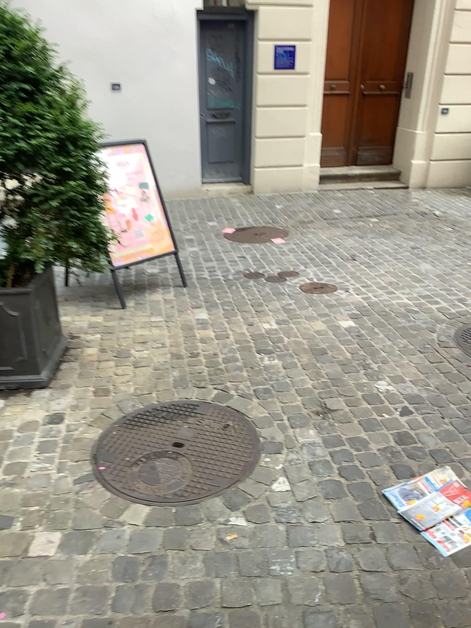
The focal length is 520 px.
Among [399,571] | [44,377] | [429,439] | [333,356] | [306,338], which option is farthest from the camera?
[306,338]

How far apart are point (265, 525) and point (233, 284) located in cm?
263

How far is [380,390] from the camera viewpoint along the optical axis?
2.70 metres

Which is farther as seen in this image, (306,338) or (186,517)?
(306,338)

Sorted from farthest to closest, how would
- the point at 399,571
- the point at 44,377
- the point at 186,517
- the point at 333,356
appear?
the point at 333,356 > the point at 44,377 > the point at 186,517 > the point at 399,571

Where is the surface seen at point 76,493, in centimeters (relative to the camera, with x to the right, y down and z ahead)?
(-61, 72, 202)

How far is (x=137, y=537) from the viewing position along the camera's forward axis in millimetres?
1815

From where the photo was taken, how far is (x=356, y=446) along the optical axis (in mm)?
2270

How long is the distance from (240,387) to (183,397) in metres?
0.30

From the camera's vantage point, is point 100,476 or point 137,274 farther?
point 137,274

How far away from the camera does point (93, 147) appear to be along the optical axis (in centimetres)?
262

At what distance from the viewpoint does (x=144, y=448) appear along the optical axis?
230 centimetres

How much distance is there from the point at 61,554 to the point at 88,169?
1.71 m

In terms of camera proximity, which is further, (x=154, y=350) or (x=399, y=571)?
(x=154, y=350)

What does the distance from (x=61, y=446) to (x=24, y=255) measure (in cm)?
92

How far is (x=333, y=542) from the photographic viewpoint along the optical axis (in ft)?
5.86

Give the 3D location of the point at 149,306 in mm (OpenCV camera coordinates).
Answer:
(-635, -4, 3918)

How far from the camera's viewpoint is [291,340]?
3.28 meters

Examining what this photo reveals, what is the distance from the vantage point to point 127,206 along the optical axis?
12.3 ft

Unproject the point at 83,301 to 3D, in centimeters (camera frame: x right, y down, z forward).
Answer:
(-117, -4, 406)

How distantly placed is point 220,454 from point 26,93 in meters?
1.86

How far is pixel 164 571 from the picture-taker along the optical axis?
1.68m

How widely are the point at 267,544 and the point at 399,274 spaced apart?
3.13m
